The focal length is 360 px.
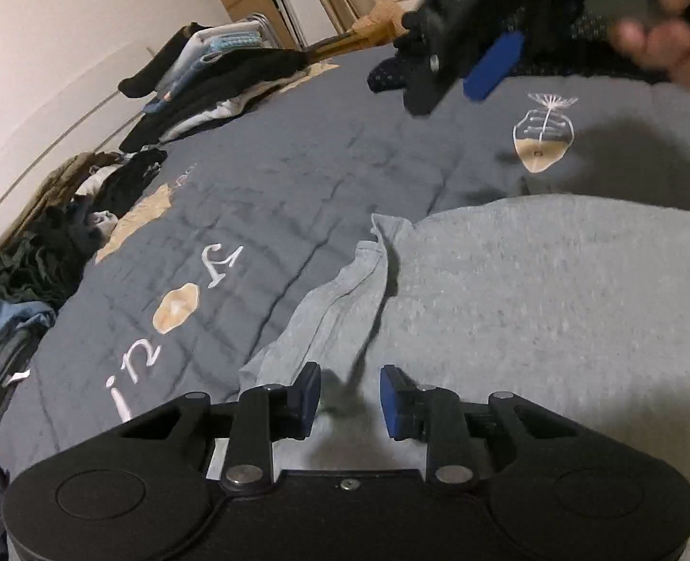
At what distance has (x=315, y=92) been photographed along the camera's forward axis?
60.4 cm

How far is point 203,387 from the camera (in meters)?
0.213

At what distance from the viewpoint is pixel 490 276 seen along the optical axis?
0.165 m

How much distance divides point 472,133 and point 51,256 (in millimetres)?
696

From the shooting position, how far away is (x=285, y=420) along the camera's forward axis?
0.312 feet

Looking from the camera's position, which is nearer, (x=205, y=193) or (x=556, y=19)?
(x=556, y=19)

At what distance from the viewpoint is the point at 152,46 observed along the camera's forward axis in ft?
4.212

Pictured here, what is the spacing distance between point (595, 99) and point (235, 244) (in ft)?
1.225

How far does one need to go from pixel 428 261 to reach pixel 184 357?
18.5cm

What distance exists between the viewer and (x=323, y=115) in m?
0.469

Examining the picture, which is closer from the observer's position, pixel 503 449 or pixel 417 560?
pixel 417 560

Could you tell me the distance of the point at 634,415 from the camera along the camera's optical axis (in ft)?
0.316

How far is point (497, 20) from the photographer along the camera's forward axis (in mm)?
98

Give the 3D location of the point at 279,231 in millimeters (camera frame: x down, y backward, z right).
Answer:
(-42, -303, -57)

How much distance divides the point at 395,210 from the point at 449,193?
0.134ft

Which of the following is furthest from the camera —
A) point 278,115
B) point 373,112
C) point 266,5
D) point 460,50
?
point 266,5

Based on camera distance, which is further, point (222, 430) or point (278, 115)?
point (278, 115)

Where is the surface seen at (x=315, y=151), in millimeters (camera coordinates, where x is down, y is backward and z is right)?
(-148, -392, -34)

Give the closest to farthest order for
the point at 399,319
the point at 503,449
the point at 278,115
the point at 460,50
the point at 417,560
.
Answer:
the point at 417,560
the point at 503,449
the point at 460,50
the point at 399,319
the point at 278,115

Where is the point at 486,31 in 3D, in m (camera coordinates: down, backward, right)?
(-0.094, -0.102, 0.053)

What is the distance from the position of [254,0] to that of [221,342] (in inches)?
73.48

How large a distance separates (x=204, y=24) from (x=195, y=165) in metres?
1.468

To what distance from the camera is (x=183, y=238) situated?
1.292ft
